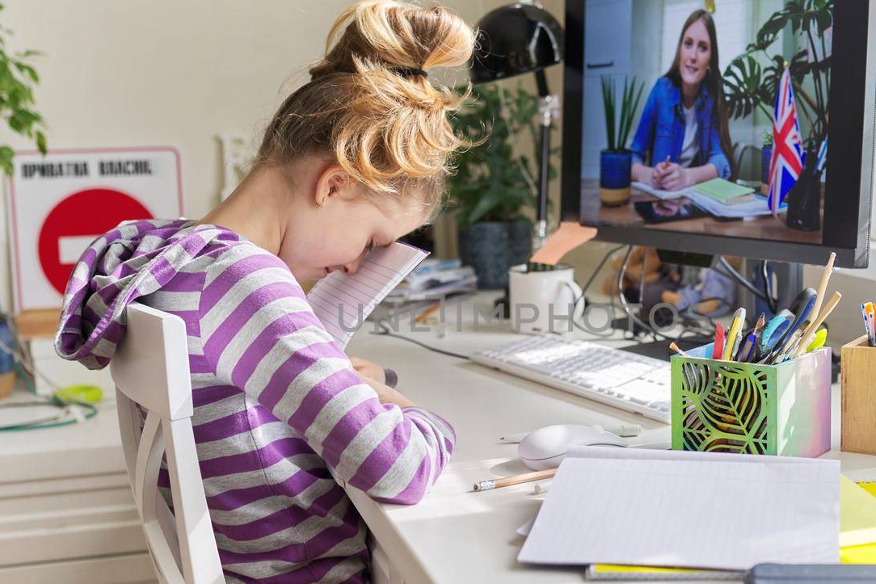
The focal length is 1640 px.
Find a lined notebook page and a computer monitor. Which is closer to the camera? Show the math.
Lined notebook page: at (688, 512), depth ≈ 143.1 cm
Computer monitor: at (730, 102), depth ≈ 196.3 cm
Comparison: 143.1 < 196.3
Closer: lined notebook page
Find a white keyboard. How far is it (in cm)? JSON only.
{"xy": [586, 371], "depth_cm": 193.3}
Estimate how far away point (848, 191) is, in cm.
181.3
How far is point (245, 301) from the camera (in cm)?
153.7
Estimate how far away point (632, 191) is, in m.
2.138
